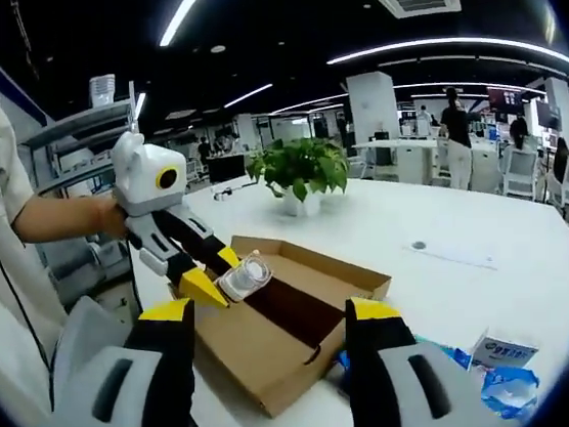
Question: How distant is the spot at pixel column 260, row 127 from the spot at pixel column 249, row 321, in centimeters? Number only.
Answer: 599.6

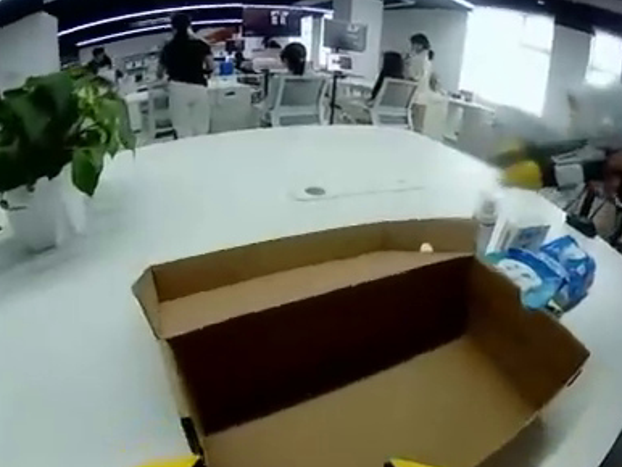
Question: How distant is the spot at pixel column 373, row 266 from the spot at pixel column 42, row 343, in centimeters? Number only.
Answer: 36.9

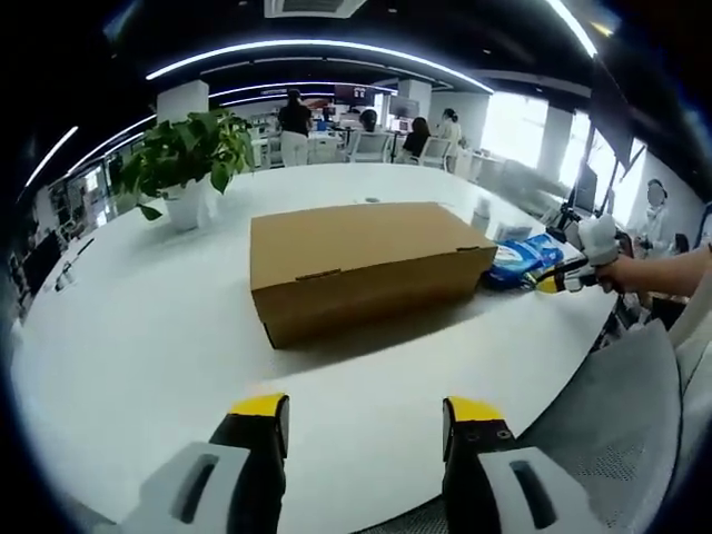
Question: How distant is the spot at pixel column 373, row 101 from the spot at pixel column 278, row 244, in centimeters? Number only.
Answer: 342.2

